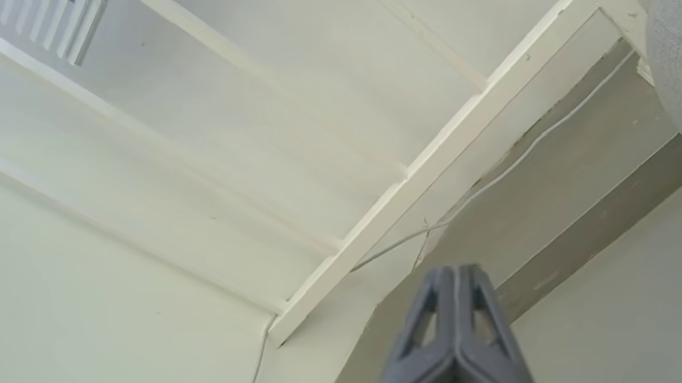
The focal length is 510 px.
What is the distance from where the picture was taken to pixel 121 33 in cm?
98.0

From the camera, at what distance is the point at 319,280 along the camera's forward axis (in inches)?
36.98

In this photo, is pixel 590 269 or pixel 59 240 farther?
pixel 59 240

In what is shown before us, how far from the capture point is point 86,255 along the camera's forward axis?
947 millimetres

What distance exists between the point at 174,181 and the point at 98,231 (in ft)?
0.50

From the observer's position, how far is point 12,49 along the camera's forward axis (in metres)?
0.81

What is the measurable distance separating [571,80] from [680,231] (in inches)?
16.07

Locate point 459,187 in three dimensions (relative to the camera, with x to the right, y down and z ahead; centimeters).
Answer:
(24.5, -0.9, 103.1)

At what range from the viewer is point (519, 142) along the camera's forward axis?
0.94 m

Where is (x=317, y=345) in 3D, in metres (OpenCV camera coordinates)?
(-0.048, 0.324, 1.059)

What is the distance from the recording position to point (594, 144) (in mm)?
725

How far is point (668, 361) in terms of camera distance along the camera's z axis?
49.2 cm

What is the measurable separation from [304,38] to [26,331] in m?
0.68

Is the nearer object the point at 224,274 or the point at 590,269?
the point at 590,269

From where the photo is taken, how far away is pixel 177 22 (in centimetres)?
73.9

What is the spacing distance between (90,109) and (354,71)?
0.43m

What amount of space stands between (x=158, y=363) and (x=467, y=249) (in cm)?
59.7

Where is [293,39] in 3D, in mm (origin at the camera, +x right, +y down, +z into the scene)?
(-78, -268, 955)

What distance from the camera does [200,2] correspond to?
93.7cm

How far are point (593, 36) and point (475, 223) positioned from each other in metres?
0.39

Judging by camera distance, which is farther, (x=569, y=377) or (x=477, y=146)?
(x=477, y=146)
